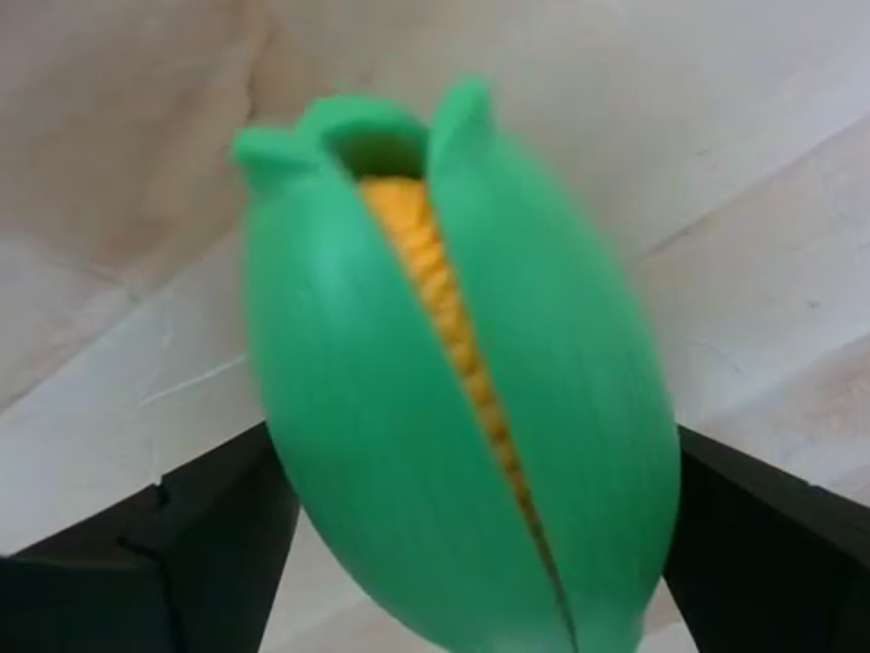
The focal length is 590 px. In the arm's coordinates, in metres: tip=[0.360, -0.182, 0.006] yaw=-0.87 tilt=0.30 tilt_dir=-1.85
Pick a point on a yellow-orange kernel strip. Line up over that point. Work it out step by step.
Yellow-orange kernel strip: at (450, 345)
Where the gripper would land: (465, 434)
Gap right in the picture ≈ -0.008 m
Gap up in the picture ≈ 0.034 m
Picture right, in the arm's axes = (cos(yaw), sin(yaw)) = (cos(-0.87), sin(-0.87)) = (0.645, -0.764)
Picture up, in the arm's axes = (-sin(yaw), cos(yaw)) = (0.764, 0.645)
Move = gap right · picture right + gap up · picture up = -0.008 · (0.645, -0.764) + 0.034 · (0.764, 0.645) = (0.021, 0.028) m
New position = tip + move = (0.360, -0.182) + (0.021, 0.028) = (0.381, -0.154) m
Length of the move = √(0.021² + 0.028²) = 0.035 m
Lined up to begin with (within 0.02 m)? 0.035 ≥ 0.02, so no
